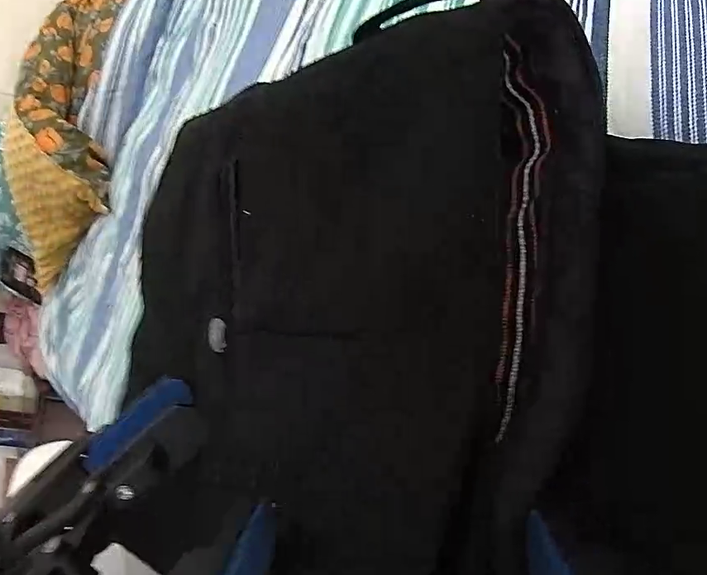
Tell me the distance from the camera to pixel (x=269, y=309). (in inches) Answer: 6.2 inches
Tell me the distance from the camera to pixel (x=74, y=119). (in inches) Answer: 26.1 inches
Tell me the distance from the camera to pixel (x=307, y=305). (in inches) Answer: 5.8 inches
Tell me the distance from the camera to pixel (x=117, y=203). (in inches) Answer: 21.7 inches
Tell me the distance from the camera to pixel (x=298, y=343). (in inches) Answer: 5.9 inches
